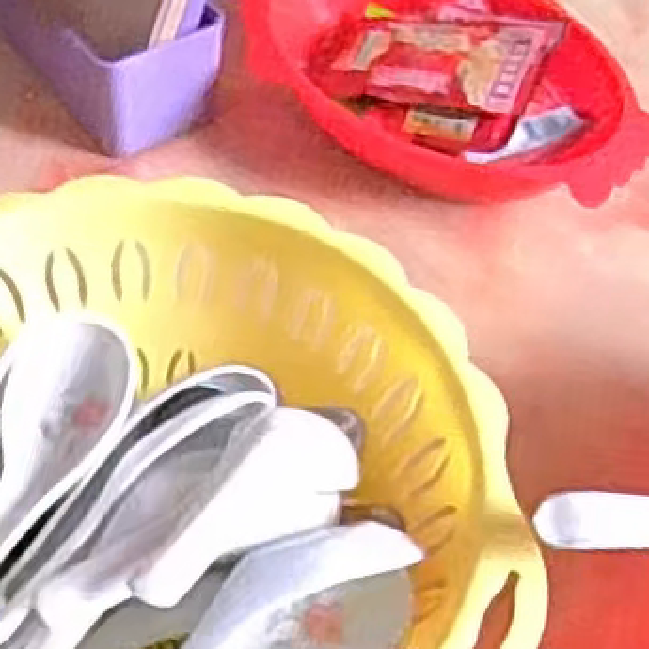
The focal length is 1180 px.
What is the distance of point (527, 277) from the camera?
1.761 ft

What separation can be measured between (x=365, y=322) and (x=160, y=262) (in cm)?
8.9

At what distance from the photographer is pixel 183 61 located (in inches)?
21.31

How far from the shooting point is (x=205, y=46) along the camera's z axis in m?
0.542

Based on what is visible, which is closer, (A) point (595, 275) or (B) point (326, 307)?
(B) point (326, 307)

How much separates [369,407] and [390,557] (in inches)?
3.44

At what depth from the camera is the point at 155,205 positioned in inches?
18.45

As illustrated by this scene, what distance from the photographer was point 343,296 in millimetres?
457

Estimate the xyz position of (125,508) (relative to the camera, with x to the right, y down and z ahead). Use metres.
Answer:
(-0.066, 0.061, 0.392)

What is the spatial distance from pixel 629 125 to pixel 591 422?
0.485ft

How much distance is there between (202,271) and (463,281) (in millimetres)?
125

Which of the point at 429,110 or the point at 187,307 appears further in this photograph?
the point at 429,110

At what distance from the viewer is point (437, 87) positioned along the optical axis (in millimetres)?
546

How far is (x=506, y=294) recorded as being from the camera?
1.740 ft

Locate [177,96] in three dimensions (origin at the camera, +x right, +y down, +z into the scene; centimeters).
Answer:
(-7.0, -10.8, 55.3)

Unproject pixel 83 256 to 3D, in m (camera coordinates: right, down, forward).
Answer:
(-0.096, -0.027, 0.470)

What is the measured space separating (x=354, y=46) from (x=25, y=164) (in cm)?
17.2

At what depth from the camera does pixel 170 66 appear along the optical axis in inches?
21.21

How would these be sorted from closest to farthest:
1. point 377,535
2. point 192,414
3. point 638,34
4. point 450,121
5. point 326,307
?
1. point 377,535
2. point 192,414
3. point 326,307
4. point 450,121
5. point 638,34

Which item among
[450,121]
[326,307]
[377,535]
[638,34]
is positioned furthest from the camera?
[638,34]

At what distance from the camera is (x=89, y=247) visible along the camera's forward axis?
1.540 feet

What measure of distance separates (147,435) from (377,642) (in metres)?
0.105

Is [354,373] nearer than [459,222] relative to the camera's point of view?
Yes
